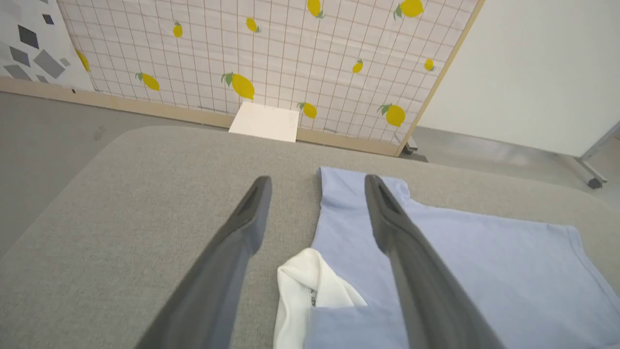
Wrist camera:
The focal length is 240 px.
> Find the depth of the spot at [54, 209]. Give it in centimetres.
28.3cm
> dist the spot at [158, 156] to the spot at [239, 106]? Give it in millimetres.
598mm
